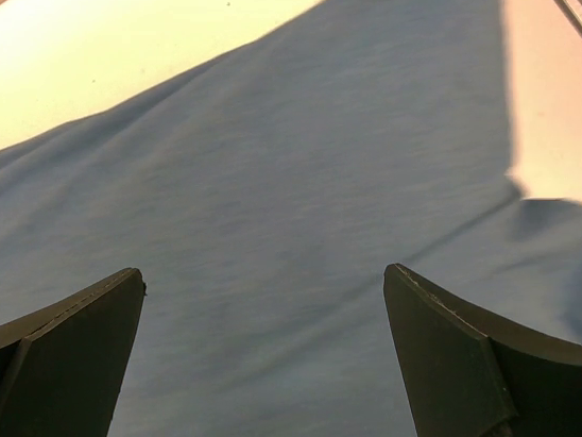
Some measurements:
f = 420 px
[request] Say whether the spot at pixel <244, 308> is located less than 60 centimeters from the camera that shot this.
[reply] Yes.
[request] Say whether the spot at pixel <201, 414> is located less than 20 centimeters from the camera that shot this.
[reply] No.
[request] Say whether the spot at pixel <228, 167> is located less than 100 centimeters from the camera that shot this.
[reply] Yes.
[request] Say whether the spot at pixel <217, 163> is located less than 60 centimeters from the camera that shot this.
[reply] Yes.
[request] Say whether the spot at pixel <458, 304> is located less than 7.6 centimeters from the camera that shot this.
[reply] No.
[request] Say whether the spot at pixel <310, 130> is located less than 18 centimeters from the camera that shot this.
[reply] No.
